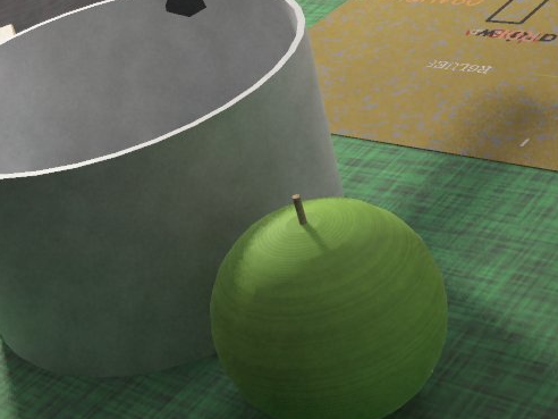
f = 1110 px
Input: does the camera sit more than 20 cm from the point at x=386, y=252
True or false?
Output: True
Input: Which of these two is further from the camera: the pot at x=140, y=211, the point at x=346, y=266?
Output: The pot at x=140, y=211
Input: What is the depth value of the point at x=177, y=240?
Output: 40.5 cm
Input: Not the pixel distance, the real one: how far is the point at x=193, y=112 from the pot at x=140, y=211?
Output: 16.7 cm
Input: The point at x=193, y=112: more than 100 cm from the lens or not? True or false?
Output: False
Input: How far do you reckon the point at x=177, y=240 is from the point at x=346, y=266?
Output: 8.7 cm
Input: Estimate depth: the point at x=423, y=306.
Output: 34.8 cm
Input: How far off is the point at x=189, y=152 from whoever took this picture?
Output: 39.2 cm
